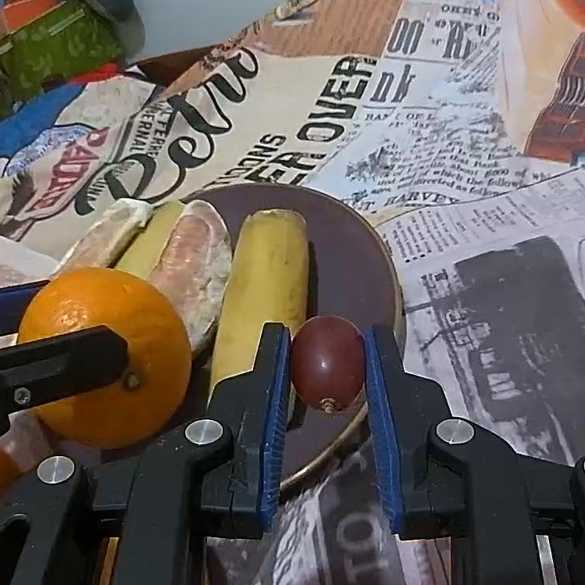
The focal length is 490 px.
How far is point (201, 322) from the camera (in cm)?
20.9
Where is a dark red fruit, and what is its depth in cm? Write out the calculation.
Location: (328, 355)
Endpoints: (328, 315), (328, 412)
Size in the image = 412 - 315 = 97 px
Real size ≈ 2.4 cm
Depth = focal length × real size / size in the image = 490 × 2.4 / 97 = 12.1 cm
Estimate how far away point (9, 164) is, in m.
0.818
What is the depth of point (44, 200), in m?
0.368
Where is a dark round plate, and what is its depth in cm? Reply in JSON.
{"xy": [354, 282], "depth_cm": 21.9}
